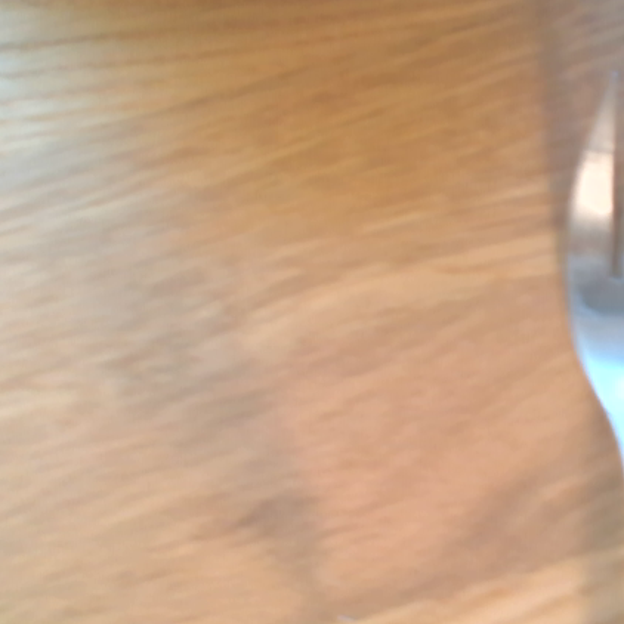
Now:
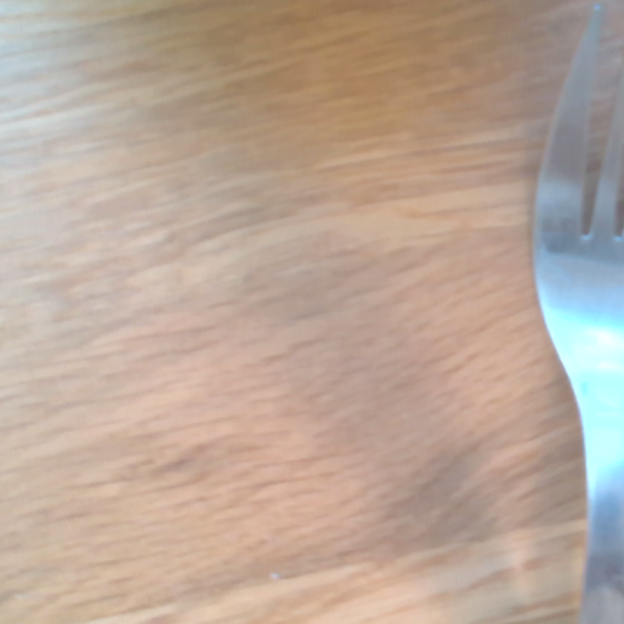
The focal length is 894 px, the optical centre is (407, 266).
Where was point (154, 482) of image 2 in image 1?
[228, 540]
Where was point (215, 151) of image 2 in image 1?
[262, 225]
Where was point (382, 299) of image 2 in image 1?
[428, 352]
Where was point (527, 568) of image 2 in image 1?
[582, 593]
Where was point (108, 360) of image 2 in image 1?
[177, 427]
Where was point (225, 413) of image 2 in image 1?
[290, 470]
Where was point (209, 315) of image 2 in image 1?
[268, 379]
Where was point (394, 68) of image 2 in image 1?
[423, 135]
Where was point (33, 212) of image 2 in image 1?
[97, 294]
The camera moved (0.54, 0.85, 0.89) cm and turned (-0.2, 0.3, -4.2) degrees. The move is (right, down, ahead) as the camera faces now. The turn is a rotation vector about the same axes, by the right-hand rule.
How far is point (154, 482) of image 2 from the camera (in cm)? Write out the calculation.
Match in image 1: (228, 540)
Lens distortion: small
With the camera's turn undone = (228, 540) rotated by (0.2, -0.3, 4.2) degrees = (204, 523)
Shift in x = 204 - 154 = 50 px
Pixels from centre = 204 - 407 = -203 px
Depth = (focal length * move right - pixels from centre * move ahead) / shift = (894 * 0.54 - (-203) * 0.89) / 50 = (482.76 - (-180.67)) / 50 = 663.43 / 50 = 13.3 cm
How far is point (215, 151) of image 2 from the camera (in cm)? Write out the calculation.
Match in image 1: (262, 225)
Lens distortion: small
With the camera's turn undone = (262, 225) rotated by (0.2, -0.3, 4.2) degrees = (261, 211)
Shift in y = 211 - 151 = 60 px
Pixels from centre = 211 - 266 = -55 px
Depth = (focal length * move down - pixels from centre * move ahead) / shift = (894 * 0.85 - (-55) * 0.89) / 60 = (759.9 - (-48.95)) / 60 = 808.85 / 60 = 13.5 cm
